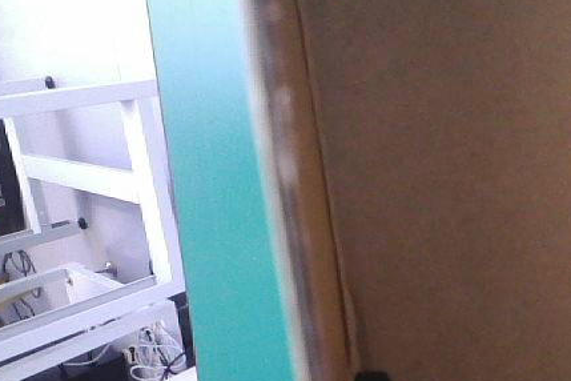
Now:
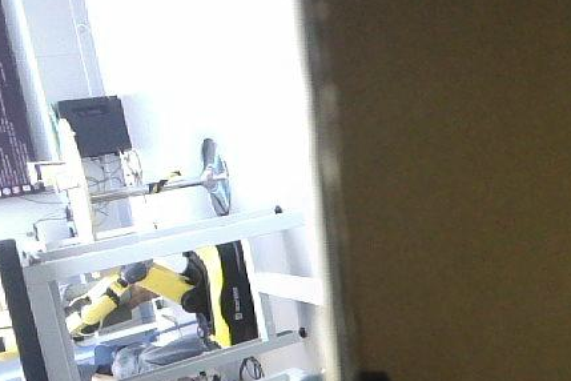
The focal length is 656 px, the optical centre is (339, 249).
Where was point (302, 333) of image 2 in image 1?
[82, 224]
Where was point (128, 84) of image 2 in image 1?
out of view
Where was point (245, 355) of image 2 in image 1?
[12, 248]
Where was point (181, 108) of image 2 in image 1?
out of view
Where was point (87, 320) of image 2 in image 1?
out of view
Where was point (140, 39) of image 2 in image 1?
out of view
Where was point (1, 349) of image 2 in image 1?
out of view
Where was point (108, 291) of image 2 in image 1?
out of view
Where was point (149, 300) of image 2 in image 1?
out of view
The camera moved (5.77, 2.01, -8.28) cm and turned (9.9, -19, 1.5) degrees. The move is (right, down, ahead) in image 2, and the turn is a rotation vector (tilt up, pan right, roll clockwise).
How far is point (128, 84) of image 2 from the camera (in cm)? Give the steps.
Match in image 1: out of view, so can't triangulate
Estimated depth ≈ 479.8 cm
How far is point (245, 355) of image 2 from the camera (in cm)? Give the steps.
Match in image 1: (12, 248)
Lens distortion: small
Corrected for the turn = (12, 248) rotated by (-9.9, 19, -1.5) degrees = (252, 363)
Shift in y = 363 - 355 = 8 px, too small to triangulate
Estimated depth ≈ 308.0 cm
